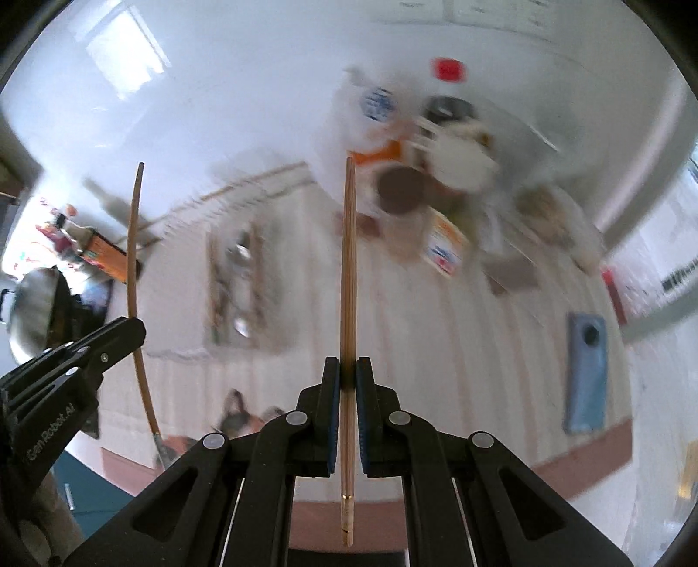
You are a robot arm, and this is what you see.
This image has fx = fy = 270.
depth difference (the spot at (420, 271) farther than the spot at (426, 215)):
3 inches
the spot at (309, 375) depth:
13 inches
measured distance the spot at (420, 271) to the spot at (426, 215):
4 inches
camera-to-spot at (391, 210) distance:
10 inches
the spot at (415, 301) depth:
13 inches
depth to the spot at (411, 277):
13 inches
